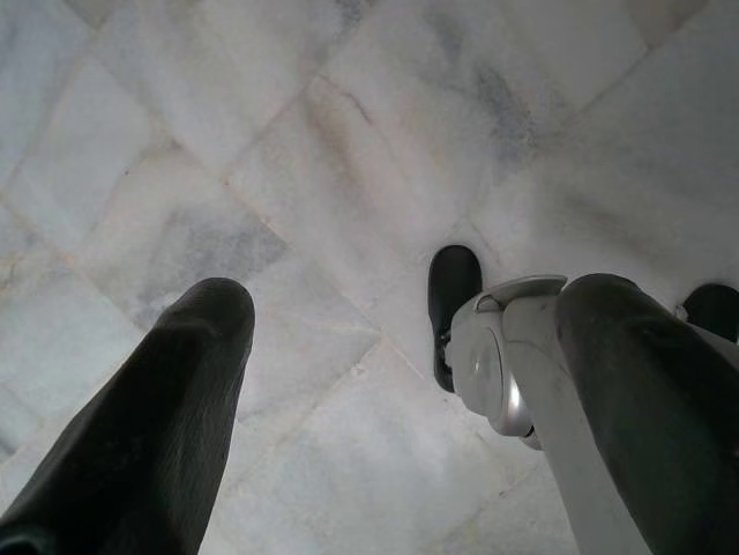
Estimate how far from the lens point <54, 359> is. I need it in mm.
654

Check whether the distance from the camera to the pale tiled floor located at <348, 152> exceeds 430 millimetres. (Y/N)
Y.

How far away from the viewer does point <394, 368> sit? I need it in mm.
607

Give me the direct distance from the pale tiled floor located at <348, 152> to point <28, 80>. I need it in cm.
43.0

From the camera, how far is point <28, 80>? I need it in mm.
609

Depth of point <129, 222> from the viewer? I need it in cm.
61.9

